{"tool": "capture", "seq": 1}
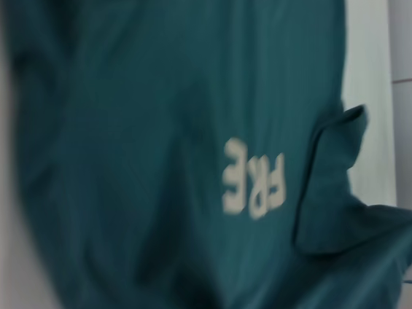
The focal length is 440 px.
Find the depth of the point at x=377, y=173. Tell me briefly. Depth: 0.735 meters.
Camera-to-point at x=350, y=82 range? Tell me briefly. Close to 0.626 meters.
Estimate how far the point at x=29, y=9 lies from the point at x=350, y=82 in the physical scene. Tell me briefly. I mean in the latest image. Somewhere around 0.516 meters.
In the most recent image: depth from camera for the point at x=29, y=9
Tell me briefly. Depth: 0.192 meters.
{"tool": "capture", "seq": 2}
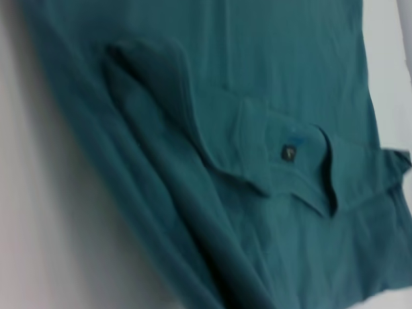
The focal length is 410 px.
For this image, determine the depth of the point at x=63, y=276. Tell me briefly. Roughly 0.190 meters.
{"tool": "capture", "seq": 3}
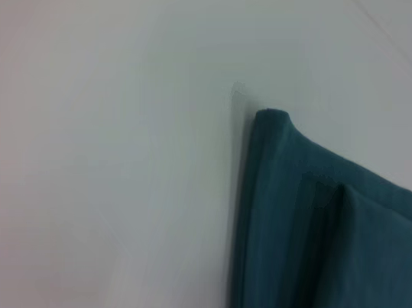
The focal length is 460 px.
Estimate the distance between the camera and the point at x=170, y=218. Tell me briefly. Close to 0.201 meters.
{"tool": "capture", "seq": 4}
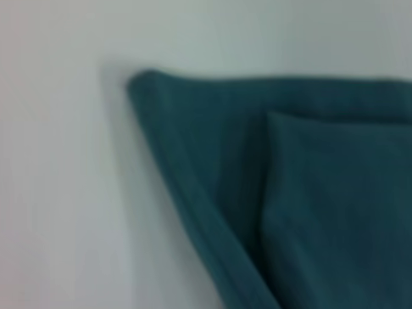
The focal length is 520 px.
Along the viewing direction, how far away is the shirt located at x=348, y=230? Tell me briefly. It's roughly 0.249 meters from the lens.
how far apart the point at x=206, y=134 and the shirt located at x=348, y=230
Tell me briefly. That's roughly 0.084 meters.
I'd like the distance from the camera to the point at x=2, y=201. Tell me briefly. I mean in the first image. 0.188 meters, roughly.
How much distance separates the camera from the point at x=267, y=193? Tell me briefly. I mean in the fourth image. About 0.236 meters.
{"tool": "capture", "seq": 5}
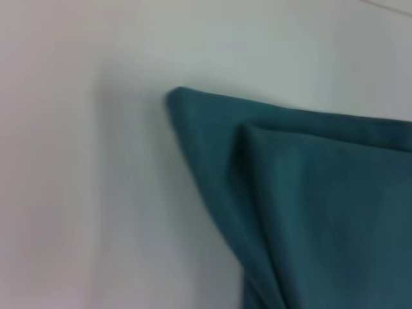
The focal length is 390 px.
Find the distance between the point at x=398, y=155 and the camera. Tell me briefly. Depth: 0.330 meters.
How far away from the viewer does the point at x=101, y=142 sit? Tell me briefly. Somewhere near 0.262 meters.
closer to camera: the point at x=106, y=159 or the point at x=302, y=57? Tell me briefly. The point at x=106, y=159, by the look of it.
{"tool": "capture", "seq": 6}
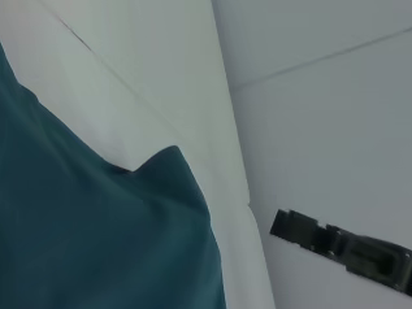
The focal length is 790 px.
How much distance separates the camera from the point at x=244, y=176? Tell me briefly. That's 1.025 meters.
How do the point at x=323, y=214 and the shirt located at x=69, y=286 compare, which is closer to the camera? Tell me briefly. The shirt located at x=69, y=286 is closest.
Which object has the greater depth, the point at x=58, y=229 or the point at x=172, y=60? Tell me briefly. Looks like the point at x=172, y=60.
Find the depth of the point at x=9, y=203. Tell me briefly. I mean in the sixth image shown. The camera is 0.394 meters from the point at x=9, y=203.
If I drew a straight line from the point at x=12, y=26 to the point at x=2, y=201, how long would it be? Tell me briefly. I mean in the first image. Approximately 0.075 meters.
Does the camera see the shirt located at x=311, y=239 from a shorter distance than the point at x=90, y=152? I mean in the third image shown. no
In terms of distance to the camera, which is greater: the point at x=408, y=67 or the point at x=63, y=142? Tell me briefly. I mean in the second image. The point at x=408, y=67.
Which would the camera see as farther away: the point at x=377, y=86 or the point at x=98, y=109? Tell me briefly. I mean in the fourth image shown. The point at x=377, y=86 is deeper.
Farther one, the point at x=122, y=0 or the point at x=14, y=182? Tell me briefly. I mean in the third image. It's the point at x=122, y=0.
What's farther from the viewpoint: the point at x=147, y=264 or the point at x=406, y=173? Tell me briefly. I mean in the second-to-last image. Probably the point at x=406, y=173.
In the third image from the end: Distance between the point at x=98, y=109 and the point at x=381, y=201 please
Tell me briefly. 0.148 meters or so.
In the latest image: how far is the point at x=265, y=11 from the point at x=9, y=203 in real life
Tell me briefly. Just about 0.761 meters.
